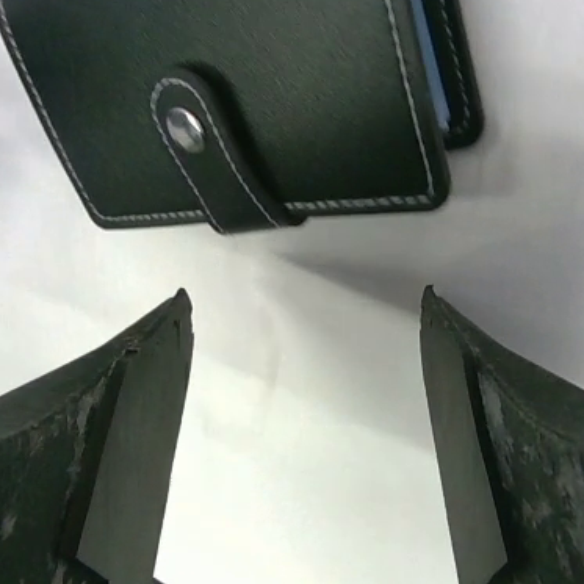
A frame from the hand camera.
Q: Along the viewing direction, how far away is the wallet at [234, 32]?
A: 12 cm
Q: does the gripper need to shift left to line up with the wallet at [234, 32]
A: yes
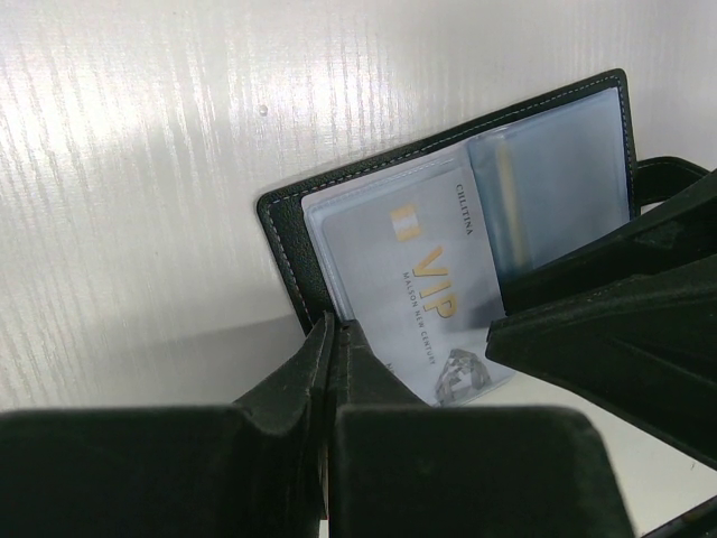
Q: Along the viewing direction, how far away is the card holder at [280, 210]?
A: 14 cm
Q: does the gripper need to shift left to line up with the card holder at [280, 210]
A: yes
